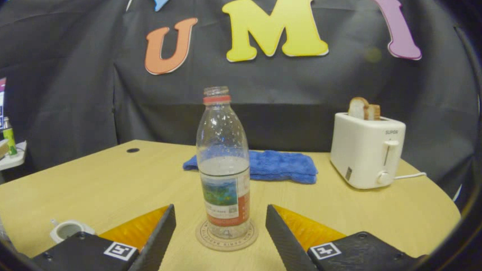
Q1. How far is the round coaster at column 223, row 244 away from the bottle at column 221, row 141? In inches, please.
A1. 6.9 in

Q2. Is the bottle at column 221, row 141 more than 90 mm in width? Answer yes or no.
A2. no

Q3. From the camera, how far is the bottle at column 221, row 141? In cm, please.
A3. 20.5 cm

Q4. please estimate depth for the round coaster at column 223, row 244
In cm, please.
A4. 21.3 cm

